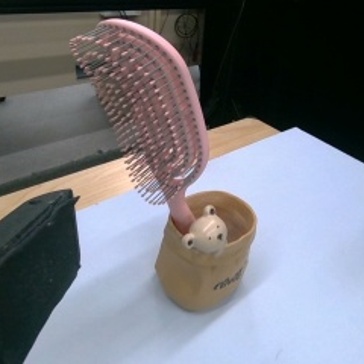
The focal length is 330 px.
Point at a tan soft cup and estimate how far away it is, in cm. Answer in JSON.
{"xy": [208, 263], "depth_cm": 25.5}
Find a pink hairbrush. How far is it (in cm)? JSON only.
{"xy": [149, 114], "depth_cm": 20.1}
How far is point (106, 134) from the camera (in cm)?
171.2
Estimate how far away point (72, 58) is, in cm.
132.9
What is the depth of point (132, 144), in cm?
21.9
